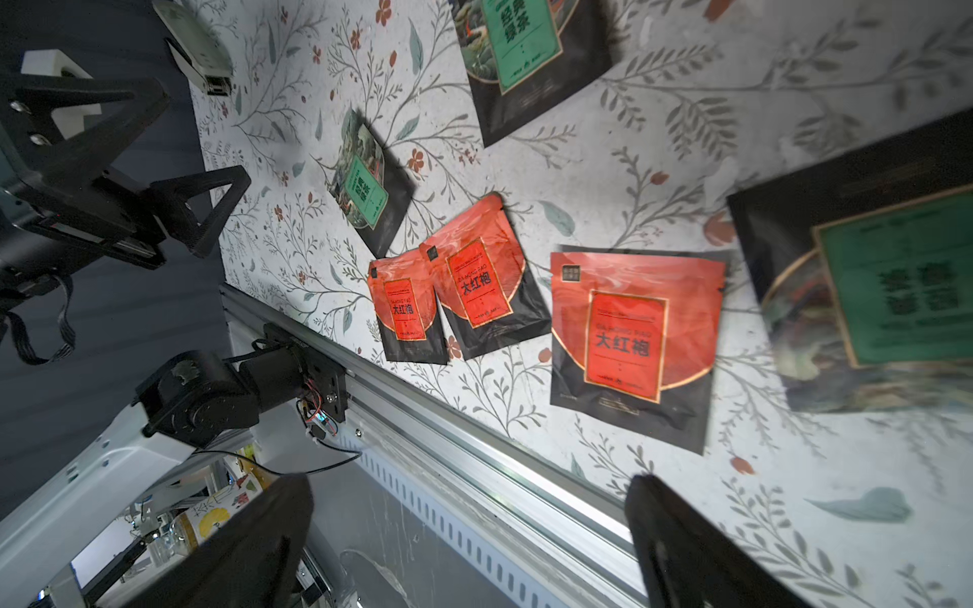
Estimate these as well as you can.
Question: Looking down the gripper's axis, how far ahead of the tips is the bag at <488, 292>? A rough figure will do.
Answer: roughly 14 cm

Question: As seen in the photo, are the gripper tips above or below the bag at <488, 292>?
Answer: below

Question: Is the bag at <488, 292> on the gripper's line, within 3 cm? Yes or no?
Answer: yes

